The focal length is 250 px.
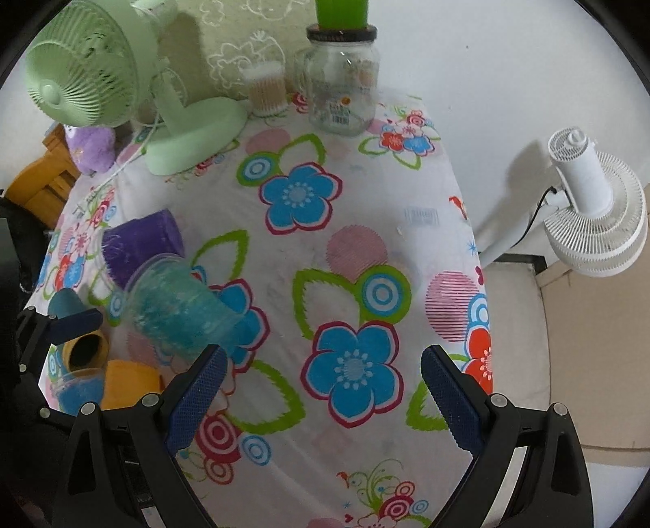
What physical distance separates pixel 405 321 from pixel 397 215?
10.2cm

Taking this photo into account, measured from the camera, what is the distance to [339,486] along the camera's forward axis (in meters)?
0.149

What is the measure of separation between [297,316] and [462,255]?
0.162 metres

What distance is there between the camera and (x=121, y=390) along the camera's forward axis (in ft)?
0.433

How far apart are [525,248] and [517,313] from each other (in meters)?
0.299

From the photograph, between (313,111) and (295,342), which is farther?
(313,111)

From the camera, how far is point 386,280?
208 millimetres

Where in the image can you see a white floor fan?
(589, 203)

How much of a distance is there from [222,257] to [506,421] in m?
0.239

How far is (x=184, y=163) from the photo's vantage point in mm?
272

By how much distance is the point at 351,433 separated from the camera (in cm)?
16.6

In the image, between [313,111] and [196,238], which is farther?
[313,111]

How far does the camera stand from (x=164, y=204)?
0.256m

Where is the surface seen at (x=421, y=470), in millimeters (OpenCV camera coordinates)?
(81, 159, 148)

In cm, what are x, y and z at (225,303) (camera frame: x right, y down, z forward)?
(-8.6, 2.3, 20.8)

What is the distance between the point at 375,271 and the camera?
8.30 inches

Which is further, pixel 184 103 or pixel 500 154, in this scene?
pixel 500 154

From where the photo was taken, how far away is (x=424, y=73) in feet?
0.911
